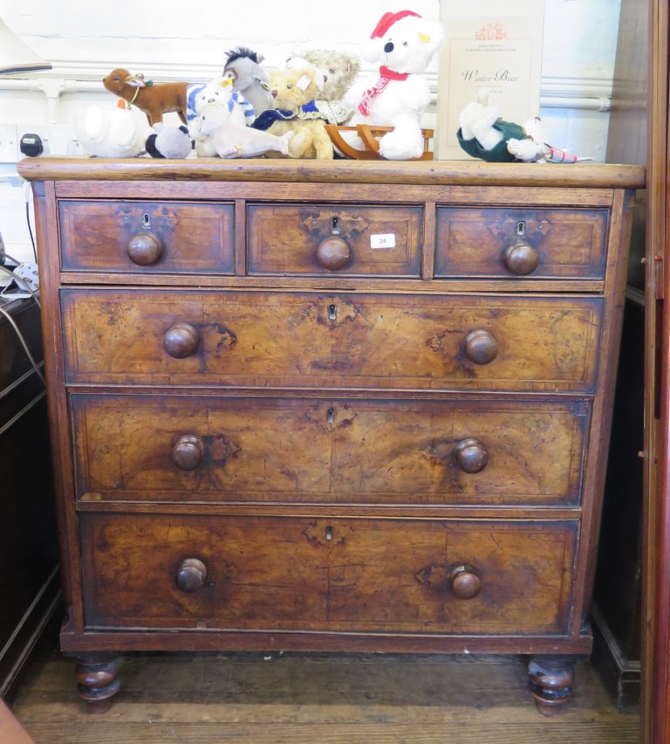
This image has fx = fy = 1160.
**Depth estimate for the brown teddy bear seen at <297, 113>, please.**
approx. 2.21 m

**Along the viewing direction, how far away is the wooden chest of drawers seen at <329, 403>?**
approx. 2.18 m

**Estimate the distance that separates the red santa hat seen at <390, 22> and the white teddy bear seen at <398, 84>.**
approx. 0.12 m

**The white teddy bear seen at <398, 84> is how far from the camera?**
approx. 2.21 m

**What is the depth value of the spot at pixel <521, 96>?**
approx. 2.45 m

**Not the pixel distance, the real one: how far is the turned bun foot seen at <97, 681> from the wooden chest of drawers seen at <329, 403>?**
approx. 0.75 m

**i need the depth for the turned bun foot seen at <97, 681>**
approx. 2.33 m

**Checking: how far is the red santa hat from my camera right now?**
approx. 2.21 m

